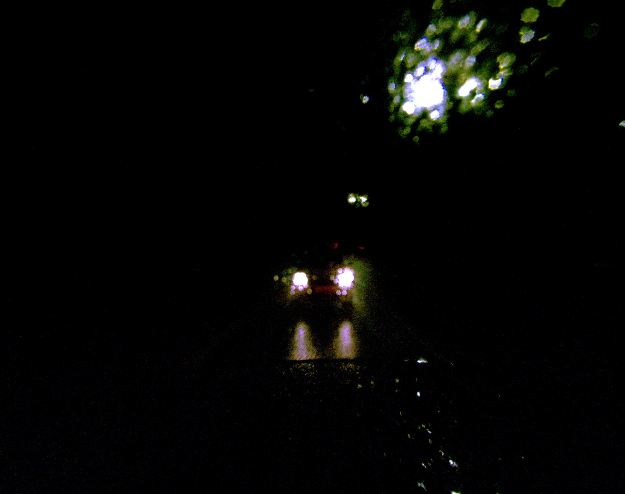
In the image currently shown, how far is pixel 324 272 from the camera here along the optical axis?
5.34m

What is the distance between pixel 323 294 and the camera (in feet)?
17.6

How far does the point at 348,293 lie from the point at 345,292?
75 millimetres

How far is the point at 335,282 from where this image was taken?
566 cm

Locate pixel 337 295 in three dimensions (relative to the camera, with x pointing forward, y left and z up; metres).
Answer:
(5.41, -0.59, -1.14)

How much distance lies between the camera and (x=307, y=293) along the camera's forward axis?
5.58 m

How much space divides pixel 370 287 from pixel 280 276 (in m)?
5.69

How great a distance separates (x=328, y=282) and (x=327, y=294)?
29cm

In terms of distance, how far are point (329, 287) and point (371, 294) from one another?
2.45 metres

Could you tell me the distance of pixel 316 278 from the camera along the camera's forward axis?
545 cm

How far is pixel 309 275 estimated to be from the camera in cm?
598

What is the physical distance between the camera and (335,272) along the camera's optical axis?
19.7ft

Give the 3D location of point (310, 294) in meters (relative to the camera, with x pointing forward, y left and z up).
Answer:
(5.30, 0.07, -1.10)

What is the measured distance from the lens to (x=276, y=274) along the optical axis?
13.2 metres

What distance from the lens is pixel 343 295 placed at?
545cm

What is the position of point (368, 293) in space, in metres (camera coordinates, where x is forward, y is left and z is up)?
(7.51, -1.88, -1.49)
